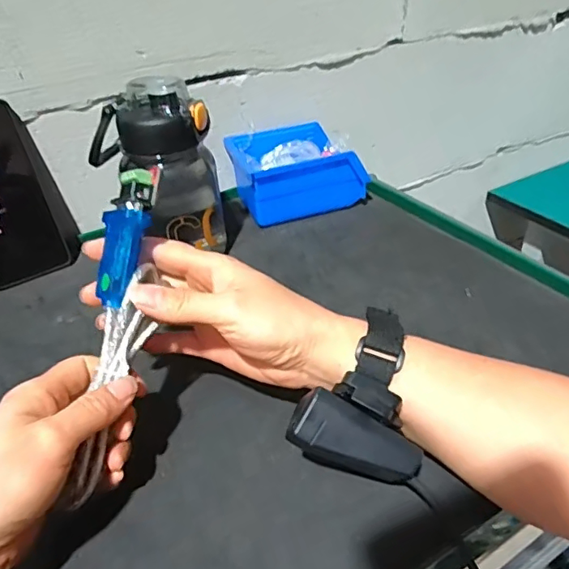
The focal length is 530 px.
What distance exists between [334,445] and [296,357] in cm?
5.9

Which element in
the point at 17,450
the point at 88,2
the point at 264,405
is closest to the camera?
the point at 17,450

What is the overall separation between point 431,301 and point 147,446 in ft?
0.86

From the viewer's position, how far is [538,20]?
0.81 metres

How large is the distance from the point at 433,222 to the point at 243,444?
345 millimetres

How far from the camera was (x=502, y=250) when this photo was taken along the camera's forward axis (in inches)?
20.04

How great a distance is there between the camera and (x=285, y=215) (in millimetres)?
589

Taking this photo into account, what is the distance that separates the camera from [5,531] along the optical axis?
0.760ft

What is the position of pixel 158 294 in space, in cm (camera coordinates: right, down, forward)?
(-7.3, 0.6, 31.3)

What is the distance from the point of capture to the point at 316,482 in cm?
31.6

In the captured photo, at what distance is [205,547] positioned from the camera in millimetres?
291

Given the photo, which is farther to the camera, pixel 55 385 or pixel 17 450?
pixel 55 385

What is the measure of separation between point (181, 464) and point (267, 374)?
0.08 m

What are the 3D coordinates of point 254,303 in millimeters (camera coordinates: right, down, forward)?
(-17, 11, 306)

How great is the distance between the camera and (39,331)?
46.9cm

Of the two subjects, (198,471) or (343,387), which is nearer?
(343,387)

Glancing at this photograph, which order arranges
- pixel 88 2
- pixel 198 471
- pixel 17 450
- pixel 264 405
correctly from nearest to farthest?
pixel 17 450 → pixel 198 471 → pixel 264 405 → pixel 88 2

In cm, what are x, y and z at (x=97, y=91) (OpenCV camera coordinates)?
(-18.2, -18.7, 53.5)

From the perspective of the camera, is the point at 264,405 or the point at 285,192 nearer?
the point at 264,405

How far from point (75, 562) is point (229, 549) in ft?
0.28

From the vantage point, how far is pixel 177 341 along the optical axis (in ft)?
1.21

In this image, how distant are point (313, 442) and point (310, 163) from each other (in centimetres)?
36.2

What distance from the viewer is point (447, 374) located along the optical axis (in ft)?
0.99
